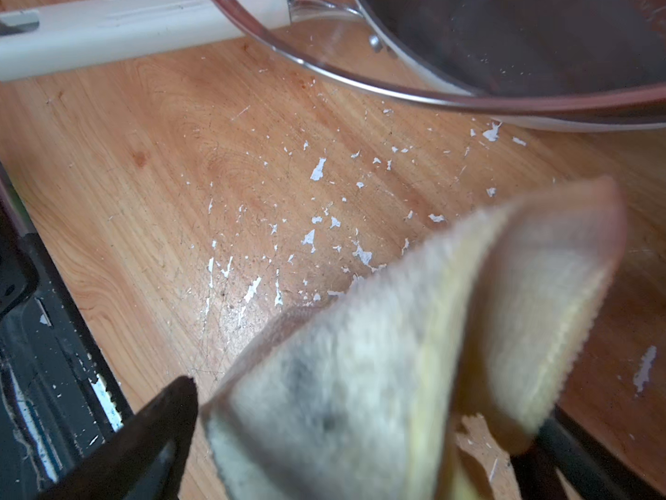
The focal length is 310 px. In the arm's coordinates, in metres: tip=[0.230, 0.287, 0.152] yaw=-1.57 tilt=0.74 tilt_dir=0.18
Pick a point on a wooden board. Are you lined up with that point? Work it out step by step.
Wooden board: at (140, 138)
Going straight down, the gripper lands at: (382, 341)
Gap right in the image ≈ -0.228 m
Gap up in the image ≈ 0.166 m
Image right, in the arm's axes = (cos(yaw), sin(yaw)) = (cos(-1.57), sin(-1.57)) = (0.001, -1.000)
Image up, in the arm's axes = (-sin(yaw), cos(yaw)) = (1.000, 0.001)
Move = gap right × image right + gap up × image up = -0.228 × (0.001, -1.000) + 0.166 × (1.000, 0.001) = (0.166, 0.228) m
Target = tip + move = (0.230, 0.287) + (0.166, 0.228) = (0.396, 0.515) m
Length of the move = √(0.166² + 0.228²) = 0.282 m
Lined up (within 0.02 m)? 0.282 ≥ 0.02, so no
